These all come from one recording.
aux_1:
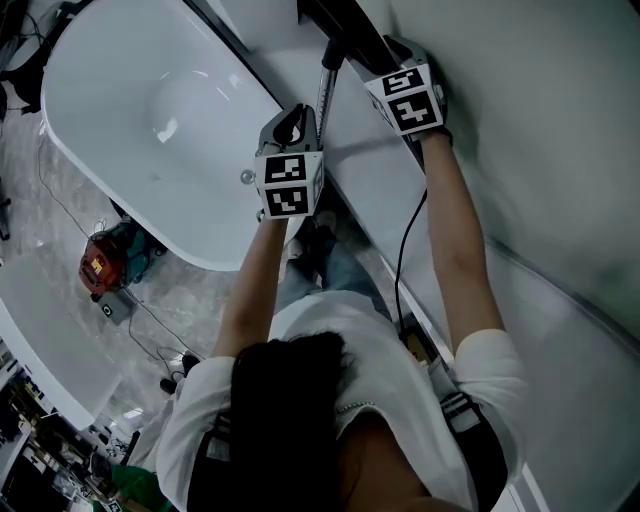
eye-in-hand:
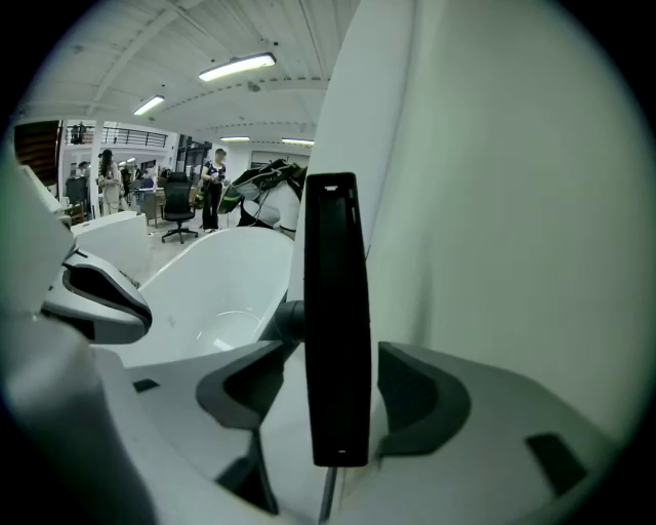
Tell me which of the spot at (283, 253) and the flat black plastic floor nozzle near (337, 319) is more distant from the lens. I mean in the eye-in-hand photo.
spot at (283, 253)
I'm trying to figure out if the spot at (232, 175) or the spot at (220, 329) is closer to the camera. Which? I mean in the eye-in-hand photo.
spot at (220, 329)
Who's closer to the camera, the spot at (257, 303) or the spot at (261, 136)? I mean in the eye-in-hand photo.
spot at (257, 303)
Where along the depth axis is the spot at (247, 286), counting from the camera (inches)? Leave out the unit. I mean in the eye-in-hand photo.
36.3
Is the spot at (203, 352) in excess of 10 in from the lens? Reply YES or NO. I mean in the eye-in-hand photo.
YES
